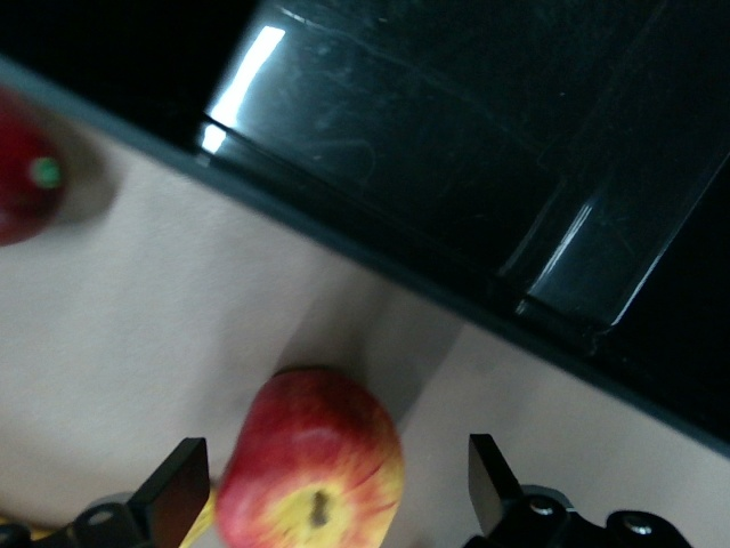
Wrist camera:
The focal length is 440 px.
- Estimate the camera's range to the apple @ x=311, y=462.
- 0.142 metres
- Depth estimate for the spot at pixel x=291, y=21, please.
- 0.163 metres
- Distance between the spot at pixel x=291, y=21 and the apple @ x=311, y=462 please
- 0.157 metres
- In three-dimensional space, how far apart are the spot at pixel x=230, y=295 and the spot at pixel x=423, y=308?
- 0.084 metres
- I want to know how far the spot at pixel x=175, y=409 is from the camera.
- 0.194 metres
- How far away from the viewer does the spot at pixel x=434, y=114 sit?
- 0.177 metres
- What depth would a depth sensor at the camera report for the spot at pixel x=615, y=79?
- 0.183 metres
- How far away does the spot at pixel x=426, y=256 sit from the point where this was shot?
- 0.188 metres
